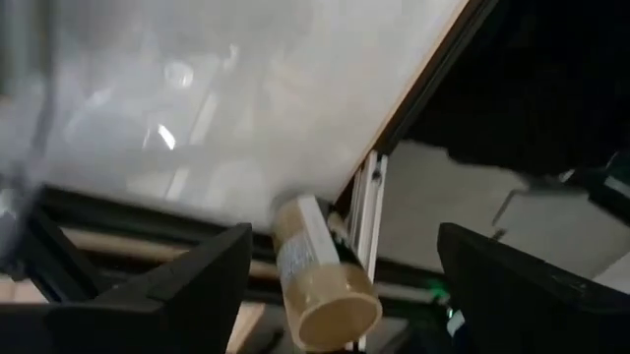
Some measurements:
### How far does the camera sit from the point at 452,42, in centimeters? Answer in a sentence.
Relative to the camera, the point at 452,42 sits at a depth of 22.4 cm.

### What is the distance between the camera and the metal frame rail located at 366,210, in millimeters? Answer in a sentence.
The range from the camera to the metal frame rail located at 366,210 is 256 mm.

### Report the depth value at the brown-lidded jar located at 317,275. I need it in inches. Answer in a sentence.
From the lens, the brown-lidded jar located at 317,275 is about 7.6 in away.

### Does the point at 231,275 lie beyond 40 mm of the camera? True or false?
true

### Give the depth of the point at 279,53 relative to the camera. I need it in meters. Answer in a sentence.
Relative to the camera, the point at 279,53 sits at a depth of 0.203 m.

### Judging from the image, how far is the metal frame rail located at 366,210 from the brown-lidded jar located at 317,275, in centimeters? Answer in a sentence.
In the real scene, the metal frame rail located at 366,210 and the brown-lidded jar located at 317,275 are separated by 8.2 cm, point to point.

